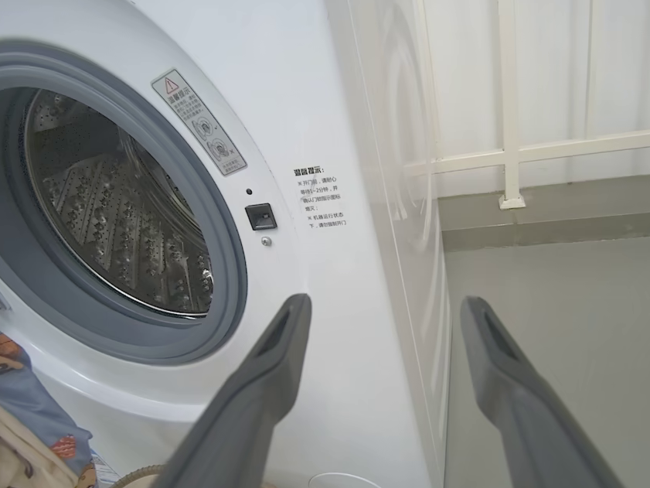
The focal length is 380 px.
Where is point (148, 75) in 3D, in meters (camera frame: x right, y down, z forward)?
(-0.123, -0.118, 0.280)

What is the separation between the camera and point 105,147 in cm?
66.6

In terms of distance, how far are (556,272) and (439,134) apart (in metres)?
0.462

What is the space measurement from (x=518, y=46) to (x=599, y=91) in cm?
23.0

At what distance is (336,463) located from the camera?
1.425 feet

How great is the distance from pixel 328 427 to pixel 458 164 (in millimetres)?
796

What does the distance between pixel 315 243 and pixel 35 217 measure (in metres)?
0.395

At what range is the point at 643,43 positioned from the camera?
2.513 ft

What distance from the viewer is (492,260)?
3.227 ft

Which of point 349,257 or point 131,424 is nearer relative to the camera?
point 349,257

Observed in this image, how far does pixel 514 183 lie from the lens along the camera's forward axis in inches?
38.48

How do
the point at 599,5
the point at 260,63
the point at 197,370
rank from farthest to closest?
the point at 599,5
the point at 197,370
the point at 260,63

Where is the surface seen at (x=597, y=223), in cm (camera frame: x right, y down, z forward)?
(71.3, -5.4, 91.3)

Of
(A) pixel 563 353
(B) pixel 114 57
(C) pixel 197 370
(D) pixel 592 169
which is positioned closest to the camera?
(B) pixel 114 57

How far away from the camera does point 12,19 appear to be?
11.47 inches

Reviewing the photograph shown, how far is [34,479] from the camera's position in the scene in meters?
0.285

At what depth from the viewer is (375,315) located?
0.307 m

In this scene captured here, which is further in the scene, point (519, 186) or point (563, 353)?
point (519, 186)

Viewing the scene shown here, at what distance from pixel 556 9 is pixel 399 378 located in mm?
927

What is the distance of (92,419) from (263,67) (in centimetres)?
53.7

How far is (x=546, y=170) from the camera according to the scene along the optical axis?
104.2 centimetres

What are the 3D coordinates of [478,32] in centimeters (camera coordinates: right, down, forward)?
(36.6, -50.6, 86.4)
